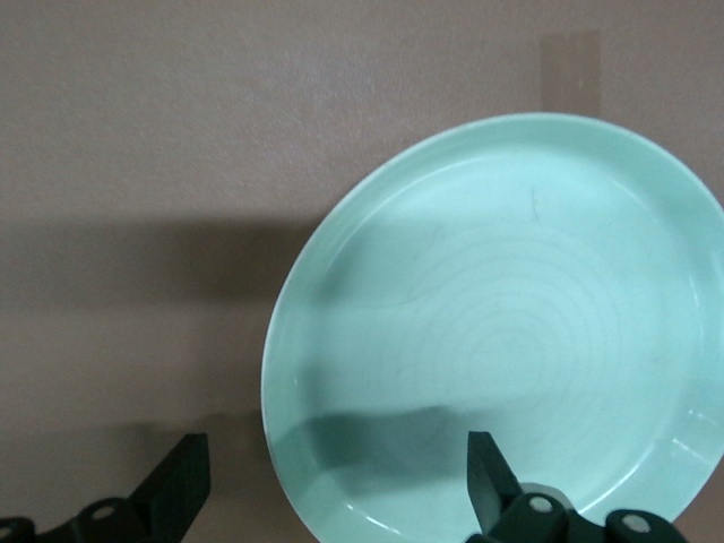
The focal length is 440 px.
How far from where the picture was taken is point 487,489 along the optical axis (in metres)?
0.124

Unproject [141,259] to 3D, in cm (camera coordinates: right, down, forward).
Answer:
(-7.4, -0.6, 14.4)

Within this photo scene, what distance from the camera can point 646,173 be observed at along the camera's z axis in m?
0.155

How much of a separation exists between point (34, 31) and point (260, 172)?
75mm

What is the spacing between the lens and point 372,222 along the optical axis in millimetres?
150

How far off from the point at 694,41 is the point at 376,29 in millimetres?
117

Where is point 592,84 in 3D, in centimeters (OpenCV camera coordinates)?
(8.1, -6.9, 15.5)

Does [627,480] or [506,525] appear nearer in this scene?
[506,525]

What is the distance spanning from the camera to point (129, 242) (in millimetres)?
142

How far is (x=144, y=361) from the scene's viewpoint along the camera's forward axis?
149 millimetres

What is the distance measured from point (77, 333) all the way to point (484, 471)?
0.136 m

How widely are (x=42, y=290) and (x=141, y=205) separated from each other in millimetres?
43

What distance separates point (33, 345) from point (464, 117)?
163mm

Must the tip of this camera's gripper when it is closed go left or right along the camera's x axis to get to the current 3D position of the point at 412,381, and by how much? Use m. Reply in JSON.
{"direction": "right", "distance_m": 0.028}

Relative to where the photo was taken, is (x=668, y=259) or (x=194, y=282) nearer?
(x=194, y=282)

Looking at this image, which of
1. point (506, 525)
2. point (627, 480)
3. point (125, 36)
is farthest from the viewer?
point (627, 480)

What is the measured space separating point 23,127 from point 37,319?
0.060 metres

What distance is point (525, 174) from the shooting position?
6.11 inches

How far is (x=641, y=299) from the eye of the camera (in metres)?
0.170

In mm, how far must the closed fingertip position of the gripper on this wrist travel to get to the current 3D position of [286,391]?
31

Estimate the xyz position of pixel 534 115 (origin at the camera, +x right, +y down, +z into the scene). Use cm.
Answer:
(5.6, -5.3, 14.5)

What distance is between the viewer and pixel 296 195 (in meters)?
0.147

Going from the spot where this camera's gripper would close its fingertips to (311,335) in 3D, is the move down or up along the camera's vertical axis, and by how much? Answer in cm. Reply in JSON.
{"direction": "up", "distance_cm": 4.2}

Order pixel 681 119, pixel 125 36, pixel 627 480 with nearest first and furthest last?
pixel 125 36 < pixel 681 119 < pixel 627 480

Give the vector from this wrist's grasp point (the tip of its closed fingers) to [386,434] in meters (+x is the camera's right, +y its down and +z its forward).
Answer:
(0.018, -0.002, 0.001)

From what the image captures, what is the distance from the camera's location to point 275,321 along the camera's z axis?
0.460 ft
